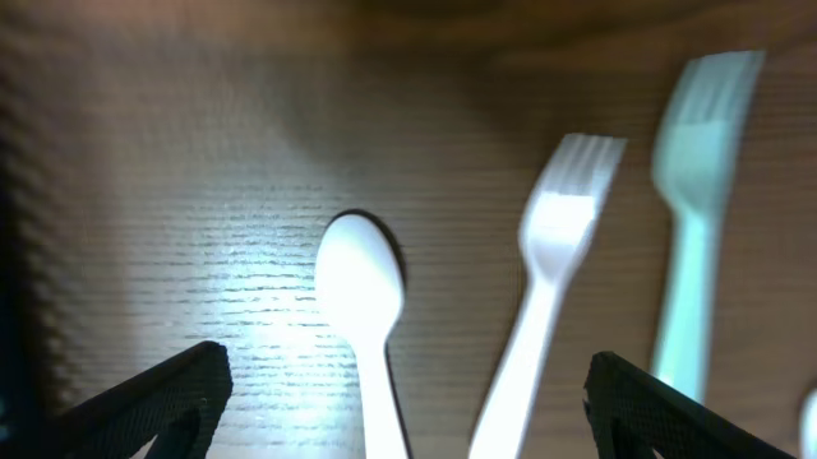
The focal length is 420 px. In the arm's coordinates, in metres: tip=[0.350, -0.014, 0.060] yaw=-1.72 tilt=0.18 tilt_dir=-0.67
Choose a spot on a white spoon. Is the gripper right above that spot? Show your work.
White spoon: pixel (359, 281)
Where the gripper would land: (389, 269)
Gap right in the picture ≈ -0.011 m
Gap up in the picture ≈ -0.005 m
Picture right, in the arm's axes = (cos(yaw), sin(yaw)) = (cos(-1.72), sin(-1.72)) = (-0.149, -0.989)
Picture up, in the arm's axes = (-sin(yaw), cos(yaw)) = (0.989, -0.149)
Move = gap right × picture right + gap up × picture up = -0.011 × (-0.149, -0.989) + (-0.005) × (0.989, -0.149) = (-0.003, 0.012) m
Goal = tip + move = (0.350, -0.014) + (-0.003, 0.012) = (0.347, -0.002) m
Distance to move = √((-0.003)² + 0.012²) = 0.012 m
Lined up (within 0.02 m)? 0.012 < 0.02, so yes
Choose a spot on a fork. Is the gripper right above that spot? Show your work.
Fork: pixel (568, 195)
Where the gripper would land: (389, 269)
Gap right in the picture ≈ 0.069 m
Gap up in the picture ≈ 0.029 m
Picture right, in the arm's axes = (cos(yaw), sin(yaw)) = (cos(-1.72), sin(-1.72)) = (-0.149, -0.989)
Picture up, in the arm's axes = (-sin(yaw), cos(yaw)) = (0.989, -0.149)
Move = gap right × picture right + gap up × picture up = 0.069 × (-0.149, -0.989) + 0.029 × (0.989, -0.149) = (0.018, -0.073) m
Goal = tip + move = (0.350, -0.014) + (0.018, -0.073) = (0.368, -0.087) m
Distance to move = √(0.018² + (-0.073)²) = 0.075 m
Lined up (within 0.02 m)? 0.075 ≥ 0.02, so no
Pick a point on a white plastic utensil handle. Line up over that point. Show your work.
White plastic utensil handle: pixel (498, 439)
Where the gripper would land: (389, 269)
Gap right in the picture ≈ 0.051 m
Gap up in the picture ≈ -0.087 m
Picture right, in the arm's axes = (cos(yaw), sin(yaw)) = (cos(-1.72), sin(-1.72)) = (-0.149, -0.989)
Picture up, in the arm's axes = (-sin(yaw), cos(yaw)) = (0.989, -0.149)
Move = gap right × picture right + gap up × picture up = 0.051 × (-0.149, -0.989) + (-0.087) × (0.989, -0.149) = (-0.094, -0.037) m
Goal = tip + move = (0.350, -0.014) + (-0.094, -0.037) = (0.256, -0.051) m
Distance to move = √((-0.094)² + (-0.037)²) = 0.101 m
Lined up already (within 0.02 m)? 0.101 ≥ 0.02, so no
